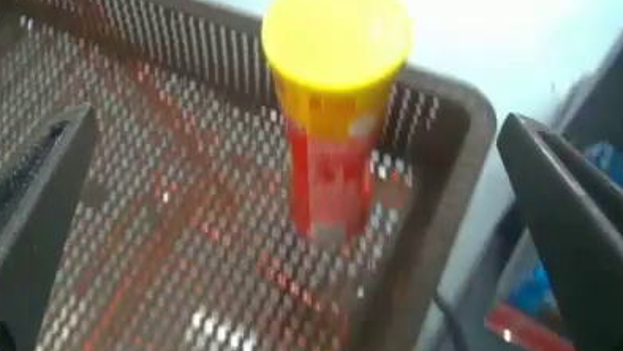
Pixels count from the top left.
> Report the point-to-point distance between the spot at pixel <317, 242> and the spot at pixel <247, 271>. Use centimetres. A rough figure will do.
6
> Tell me the distance between the camera and the spot at pixel <301, 307>. Use centimetres. A rough figure will do.
40
> Depth reading at the spot at pixel <317, 242> in centimetres? A rough figure will do.
40
> How far does the camera sit from the spot at pixel <378, 176> in centimetres? A rough figure will do.
44
